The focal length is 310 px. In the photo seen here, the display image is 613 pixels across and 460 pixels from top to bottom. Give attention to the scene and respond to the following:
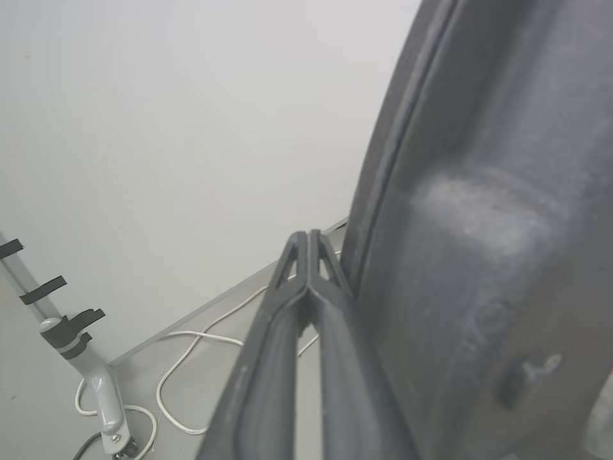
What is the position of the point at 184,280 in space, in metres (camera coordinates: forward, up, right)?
(0.695, -0.109, -0.267)

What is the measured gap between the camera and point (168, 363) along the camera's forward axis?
0.675 metres

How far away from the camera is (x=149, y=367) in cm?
67.6

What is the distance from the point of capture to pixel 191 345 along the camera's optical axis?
2.296 ft

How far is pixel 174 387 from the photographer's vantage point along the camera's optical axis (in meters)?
0.621

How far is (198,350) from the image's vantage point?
27.07 inches

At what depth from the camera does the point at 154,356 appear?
700 millimetres

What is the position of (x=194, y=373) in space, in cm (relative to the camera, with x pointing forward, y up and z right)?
(63.9, -28.7, -22.4)

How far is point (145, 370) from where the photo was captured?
673mm

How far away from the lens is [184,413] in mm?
572

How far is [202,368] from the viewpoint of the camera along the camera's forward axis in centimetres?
64.6

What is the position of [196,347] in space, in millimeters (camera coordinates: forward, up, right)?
(696, -255, -240)
